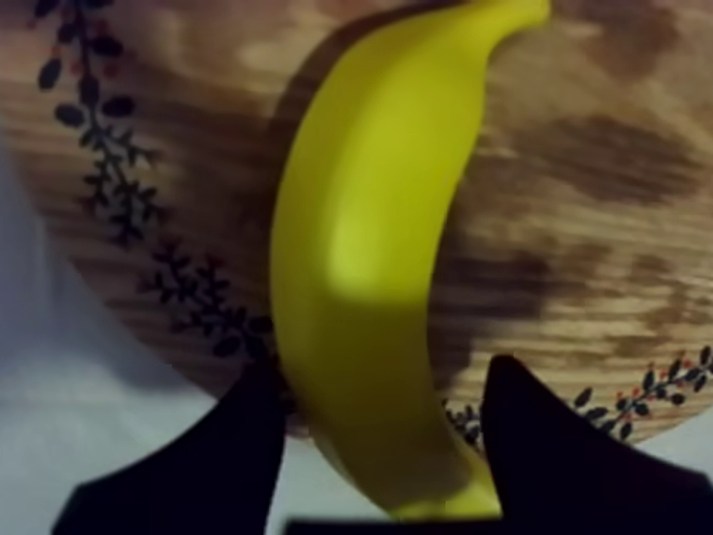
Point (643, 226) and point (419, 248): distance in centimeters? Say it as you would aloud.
eight centimetres
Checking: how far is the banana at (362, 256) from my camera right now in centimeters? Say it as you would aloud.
eleven centimetres
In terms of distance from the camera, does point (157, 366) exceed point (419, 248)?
yes
